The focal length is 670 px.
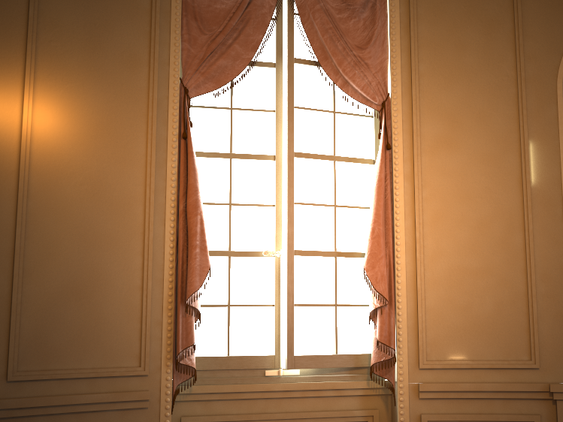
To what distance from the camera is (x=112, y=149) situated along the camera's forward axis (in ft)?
12.5

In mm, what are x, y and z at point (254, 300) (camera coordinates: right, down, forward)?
(-165, 555, 4128)

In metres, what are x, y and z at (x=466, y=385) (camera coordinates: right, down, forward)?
(1.08, 1.02, 3.79)

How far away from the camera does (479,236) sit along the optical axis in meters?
3.97

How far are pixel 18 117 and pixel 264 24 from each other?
5.14ft

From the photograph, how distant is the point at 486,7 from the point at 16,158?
9.59 feet

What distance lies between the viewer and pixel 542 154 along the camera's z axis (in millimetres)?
3953

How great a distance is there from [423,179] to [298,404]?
1.59m

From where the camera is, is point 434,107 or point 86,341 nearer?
point 86,341

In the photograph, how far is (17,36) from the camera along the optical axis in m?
3.66

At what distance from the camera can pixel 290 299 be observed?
159 inches

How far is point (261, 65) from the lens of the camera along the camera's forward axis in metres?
4.39

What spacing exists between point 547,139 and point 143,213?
2.44 meters

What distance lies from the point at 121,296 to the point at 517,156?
2.47 metres

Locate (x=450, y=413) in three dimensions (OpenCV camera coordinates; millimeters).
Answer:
(995, 1194, 3825)

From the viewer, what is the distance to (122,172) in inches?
150

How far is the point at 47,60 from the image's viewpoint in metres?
3.73

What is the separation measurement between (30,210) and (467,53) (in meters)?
2.73

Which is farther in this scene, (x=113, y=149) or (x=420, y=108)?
(x=420, y=108)

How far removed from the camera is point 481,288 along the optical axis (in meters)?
3.91

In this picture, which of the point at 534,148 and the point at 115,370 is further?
the point at 534,148
